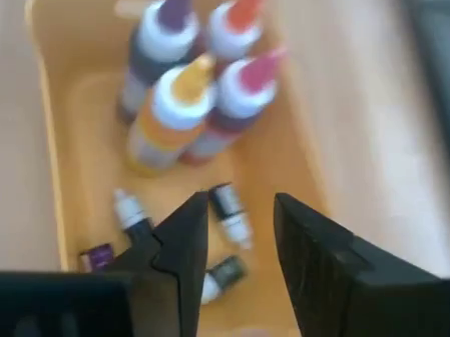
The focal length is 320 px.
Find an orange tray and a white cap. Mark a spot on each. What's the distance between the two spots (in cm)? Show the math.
Orange tray: pixel (82, 11), depth ≈ 18.3 cm
White cap: pixel (241, 105), depth ≈ 16.9 cm
Difference in the image plane ≈ 10.5 cm
Depth difference = 18.3 - 16.9 = 1.4 cm
Straight-line distance = √(difference in the image plane² + depth difference²) = √(10.5² + 1.4²) = 10.6 cm
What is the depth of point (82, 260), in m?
0.19
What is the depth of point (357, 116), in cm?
32.9
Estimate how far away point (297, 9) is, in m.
0.34
